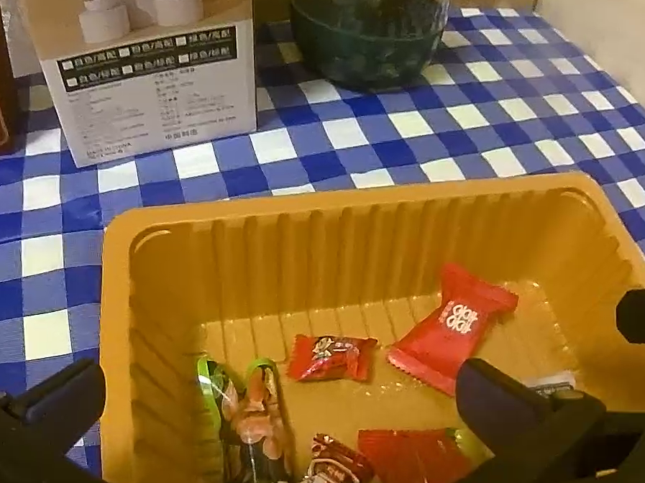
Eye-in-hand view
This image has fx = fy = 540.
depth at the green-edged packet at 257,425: 9 inches.
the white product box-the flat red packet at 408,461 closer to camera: The flat red packet.
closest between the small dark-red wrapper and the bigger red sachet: The small dark-red wrapper.
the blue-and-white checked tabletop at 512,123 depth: 16 inches.
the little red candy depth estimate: 10 inches.
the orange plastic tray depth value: 10 inches.
